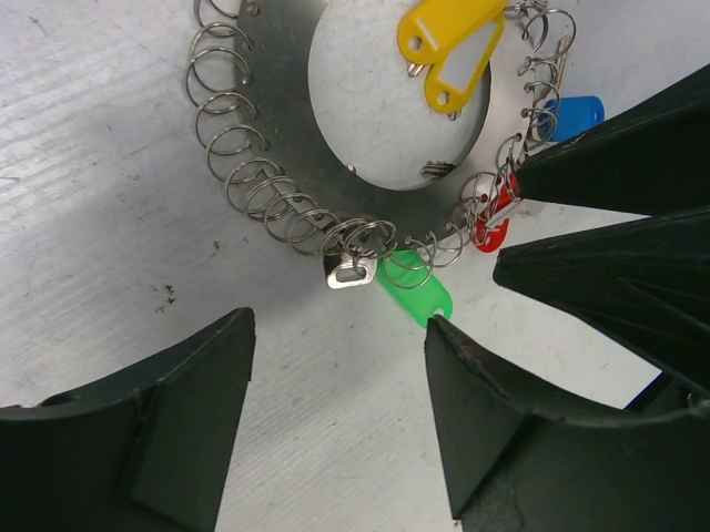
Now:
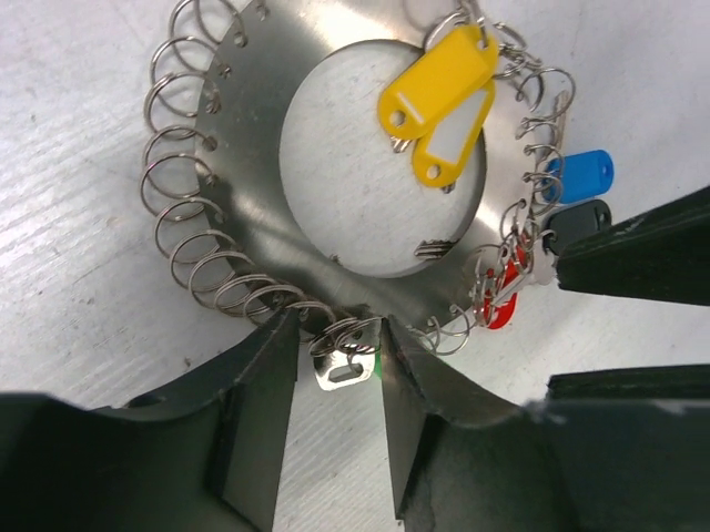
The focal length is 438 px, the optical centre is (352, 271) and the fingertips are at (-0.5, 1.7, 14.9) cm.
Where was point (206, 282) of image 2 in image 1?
[237, 174]
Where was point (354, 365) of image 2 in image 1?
[359, 268]
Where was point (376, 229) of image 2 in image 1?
[389, 145]
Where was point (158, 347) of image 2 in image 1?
[192, 228]
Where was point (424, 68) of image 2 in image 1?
out of view
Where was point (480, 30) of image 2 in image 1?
out of view
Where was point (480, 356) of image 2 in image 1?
[471, 275]
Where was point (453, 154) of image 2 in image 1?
[461, 83]
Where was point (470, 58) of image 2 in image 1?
out of view
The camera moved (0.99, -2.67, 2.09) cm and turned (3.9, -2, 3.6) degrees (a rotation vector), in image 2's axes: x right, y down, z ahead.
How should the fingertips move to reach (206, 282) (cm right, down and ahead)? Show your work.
In image 1: (237, 174)
Lens distortion: small
Without the rotation = (237, 174) rotated by (-3.9, 2, -3.6) degrees = (250, 212)
Disparity in y = 212 - 282 = -70 px
Pixels from centre = 212 - 271 = -59 px
Depth = (focal length * move down - pixels from centre * move ahead) / disparity = (438 * (-2.67) - (-59) * 2.09) / (-70) = (-1169.46 - (-123.31)) / (-70) = -1046.15 / (-70) = 14.9 cm
Right of the camera = (x - centre x) * depth / focal length = (206 - 352) * 14.9 / 438 = -5.0 cm
Down from the camera = (y - centre y) * depth / focal length = (282 - 271) * 14.9 / 438 = 0.4 cm
From the fingertips = (right, down, depth) - fingertips = (-5.0, 0.4, 14.9) - (-0.5, 1.7, 14.9) = (-4.5, -1.3, 0.0) cm
Between the fingers? maybe
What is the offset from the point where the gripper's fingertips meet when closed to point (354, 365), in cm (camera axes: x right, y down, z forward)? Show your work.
In image 1: (359, 268)
Lens distortion: small
Without the rotation = (359, 268) rotated by (-3.9, 2, -3.6) degrees = (375, 297)
Disparity in y = 297 - 365 = -68 px
Pixels from centre = 297 - 271 = 26 px
Depth = (focal length * move down - pixels from centre * move ahead) / disparity = (438 * (-2.67) - 26 * 2.09) / (-68) = (-1169.46 - 54.34) / (-68) = -1223.8 / (-68) = 18.0 cm
Right of the camera = (x - centre x) * depth / focal length = (354 - 352) * 18.0 / 438 = 0.1 cm
Down from the camera = (y - centre y) * depth / focal length = (365 - 271) * 18.0 / 438 = 3.9 cm
From the fingertips = (right, down, depth) - fingertips = (0.1, 3.9, 18.0) - (-0.5, 1.7, 14.9) = (0.6, 2.2, 3.1) cm
Between the fingers? no
